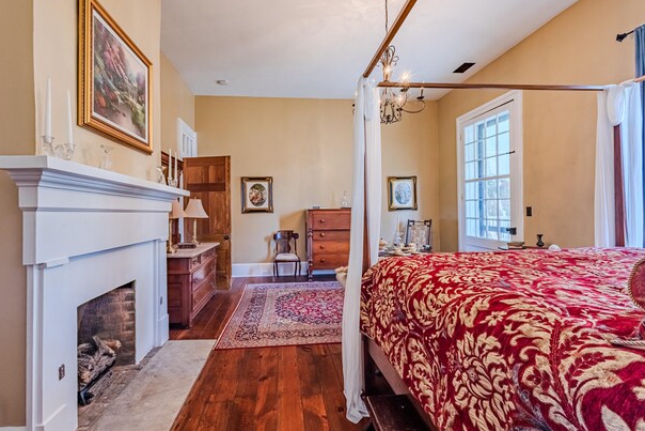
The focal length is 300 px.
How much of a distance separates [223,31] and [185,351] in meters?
3.34

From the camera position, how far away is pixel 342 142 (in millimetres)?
5644

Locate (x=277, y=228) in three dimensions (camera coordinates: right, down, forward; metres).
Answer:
(-0.84, 0.23, 5.52)

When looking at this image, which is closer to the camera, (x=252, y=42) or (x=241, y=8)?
(x=241, y=8)

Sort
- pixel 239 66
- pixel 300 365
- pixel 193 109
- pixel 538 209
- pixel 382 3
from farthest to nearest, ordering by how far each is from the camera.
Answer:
pixel 193 109 → pixel 239 66 → pixel 538 209 → pixel 382 3 → pixel 300 365

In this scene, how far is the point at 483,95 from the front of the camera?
4.43 metres

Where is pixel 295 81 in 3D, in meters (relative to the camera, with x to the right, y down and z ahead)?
(-0.44, -2.13, 4.80)

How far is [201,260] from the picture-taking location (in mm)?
3562

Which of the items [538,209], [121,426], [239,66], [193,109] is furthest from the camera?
[193,109]

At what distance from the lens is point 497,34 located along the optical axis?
356 centimetres

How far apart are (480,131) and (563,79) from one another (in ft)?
4.84

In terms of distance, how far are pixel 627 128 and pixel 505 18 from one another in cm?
172

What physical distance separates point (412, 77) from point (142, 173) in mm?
4079

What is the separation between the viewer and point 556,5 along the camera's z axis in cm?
303

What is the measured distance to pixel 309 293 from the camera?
14.0ft

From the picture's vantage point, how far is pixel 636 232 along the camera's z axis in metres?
2.34

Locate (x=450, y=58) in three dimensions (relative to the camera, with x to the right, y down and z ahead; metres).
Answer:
(1.72, -2.13, 4.13)

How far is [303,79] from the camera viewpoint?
4.73 metres

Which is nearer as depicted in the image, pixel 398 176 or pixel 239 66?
pixel 239 66

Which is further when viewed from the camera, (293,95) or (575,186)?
(293,95)

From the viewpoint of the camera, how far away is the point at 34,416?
137 cm

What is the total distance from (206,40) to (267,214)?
9.40ft

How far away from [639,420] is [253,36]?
4082mm
